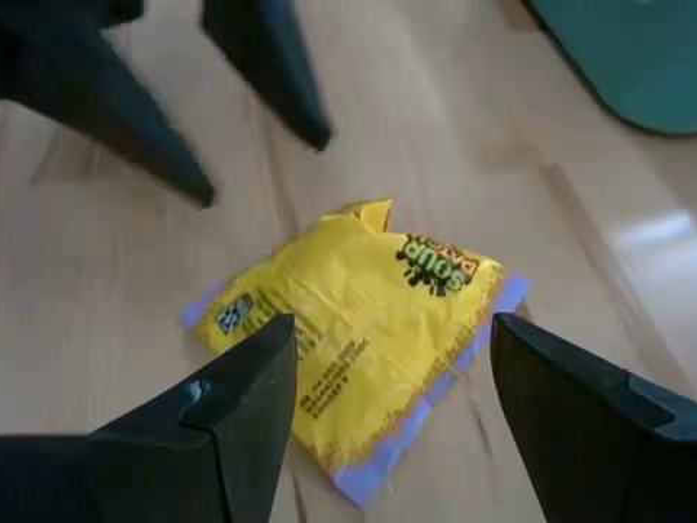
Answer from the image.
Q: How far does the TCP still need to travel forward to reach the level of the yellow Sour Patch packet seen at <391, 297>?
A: 0.026 m
